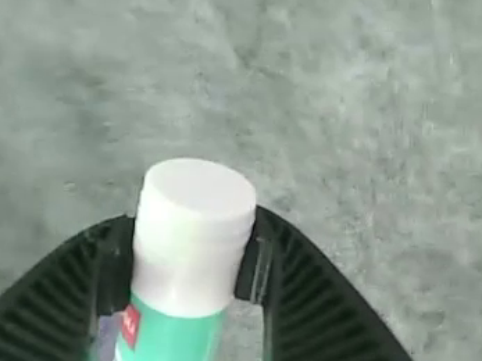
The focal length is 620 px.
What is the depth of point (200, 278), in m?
0.120
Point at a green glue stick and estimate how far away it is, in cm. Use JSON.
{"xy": [197, 207], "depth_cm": 11.8}
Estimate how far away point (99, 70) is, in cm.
20.3
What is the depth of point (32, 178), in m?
0.218
